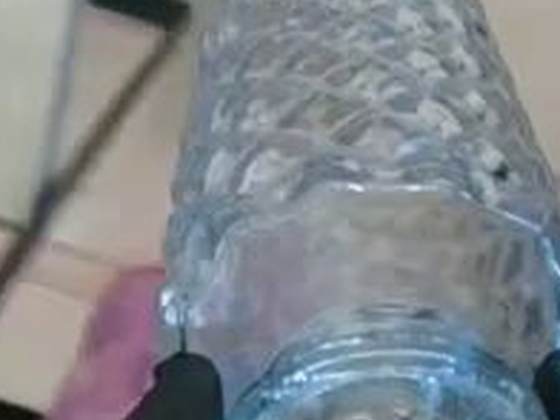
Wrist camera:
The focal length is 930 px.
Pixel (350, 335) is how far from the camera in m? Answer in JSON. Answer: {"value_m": 0.094}
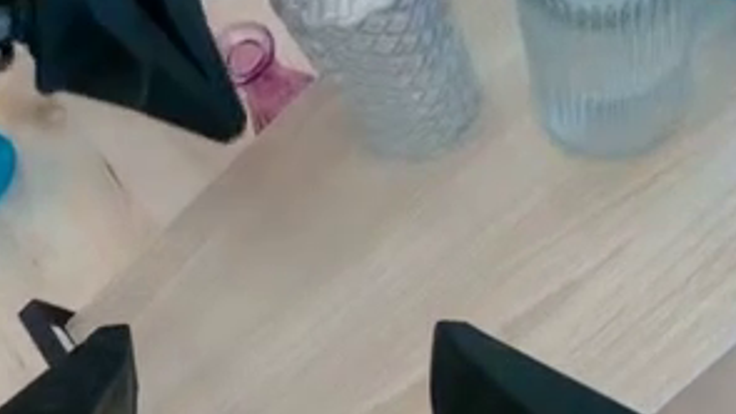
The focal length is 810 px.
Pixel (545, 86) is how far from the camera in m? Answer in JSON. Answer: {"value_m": 0.302}
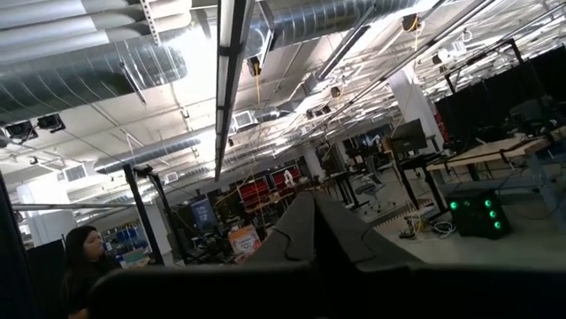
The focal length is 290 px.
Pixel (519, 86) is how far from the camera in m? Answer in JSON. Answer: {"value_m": 3.317}
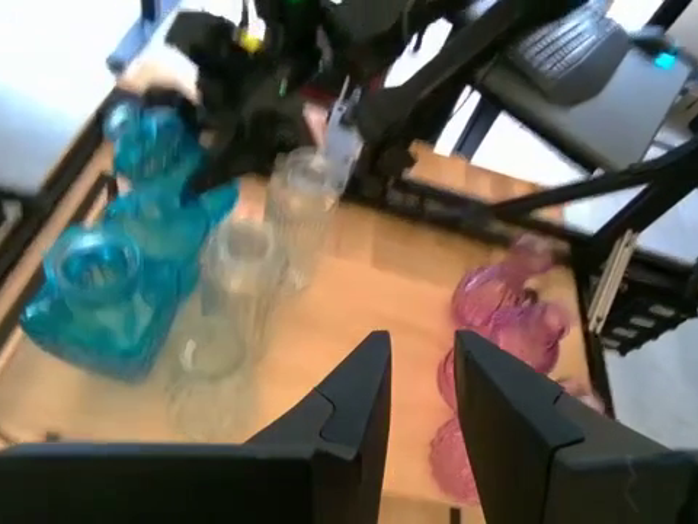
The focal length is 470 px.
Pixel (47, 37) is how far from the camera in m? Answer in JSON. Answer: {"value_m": 1.879}
